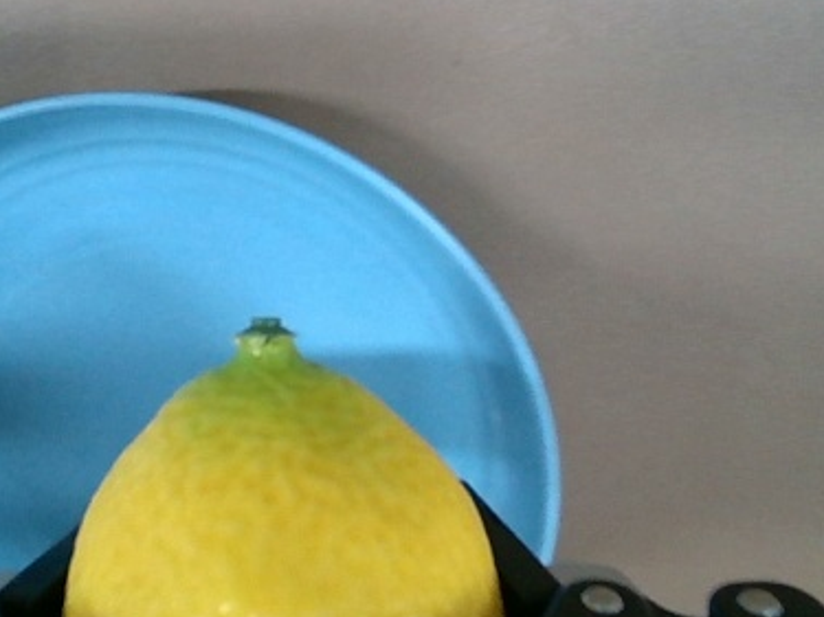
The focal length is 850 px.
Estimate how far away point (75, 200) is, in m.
0.21
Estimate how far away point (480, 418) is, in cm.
20.9
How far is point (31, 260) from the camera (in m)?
0.21
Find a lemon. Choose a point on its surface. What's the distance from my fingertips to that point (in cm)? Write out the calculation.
Where the fingertips would meet: pixel (298, 501), depth ≈ 16.4 cm
Lemon: pixel (284, 556), depth ≈ 9.8 cm
Forward = object depth - fingertip depth = 9.8 - 16.4 = -6.6 cm
Right of the fingertips ≈ 0.3 cm
Down from the fingertips ≈ -1.8 cm
Straight-line distance = √(forward² + right² + down²) = √((-6.6)² + 0.3² + (-1.8)²) = 6.8 cm
